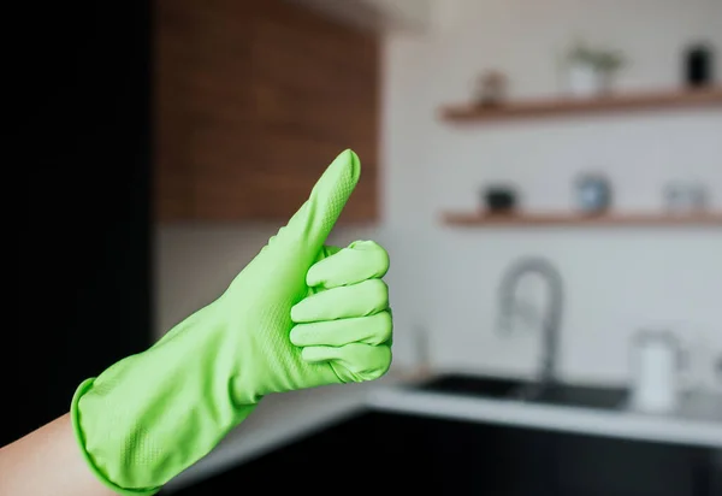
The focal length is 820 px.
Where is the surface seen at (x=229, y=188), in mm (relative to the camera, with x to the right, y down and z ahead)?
(-380, -172, 2359)

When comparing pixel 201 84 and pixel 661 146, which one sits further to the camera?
pixel 661 146

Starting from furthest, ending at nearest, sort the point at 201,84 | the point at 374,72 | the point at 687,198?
the point at 374,72 → the point at 687,198 → the point at 201,84

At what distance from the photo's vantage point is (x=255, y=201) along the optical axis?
2477 mm

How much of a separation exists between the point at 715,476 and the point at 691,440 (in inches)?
4.5

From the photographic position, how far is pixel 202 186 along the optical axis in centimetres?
225

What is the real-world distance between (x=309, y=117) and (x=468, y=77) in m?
0.86

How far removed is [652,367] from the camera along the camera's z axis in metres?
2.61

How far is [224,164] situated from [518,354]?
1.49 metres

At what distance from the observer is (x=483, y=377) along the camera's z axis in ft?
10.2

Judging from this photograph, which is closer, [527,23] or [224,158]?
[224,158]

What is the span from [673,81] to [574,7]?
1.53 feet

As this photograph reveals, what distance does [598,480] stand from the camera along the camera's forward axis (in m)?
2.45

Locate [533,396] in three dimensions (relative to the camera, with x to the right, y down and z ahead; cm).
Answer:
(59, 51, 280)

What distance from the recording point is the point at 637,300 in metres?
3.00

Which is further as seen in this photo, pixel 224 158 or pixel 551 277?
pixel 551 277

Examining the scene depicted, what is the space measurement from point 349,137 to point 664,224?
119cm

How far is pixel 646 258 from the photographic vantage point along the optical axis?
2.99 metres

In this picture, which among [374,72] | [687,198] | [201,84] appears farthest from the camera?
[374,72]

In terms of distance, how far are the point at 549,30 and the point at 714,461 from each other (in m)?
1.68

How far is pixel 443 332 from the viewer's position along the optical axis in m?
3.36

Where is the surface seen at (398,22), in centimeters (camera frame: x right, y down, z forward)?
(14, -86, 312)

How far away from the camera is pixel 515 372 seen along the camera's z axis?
10.5 feet
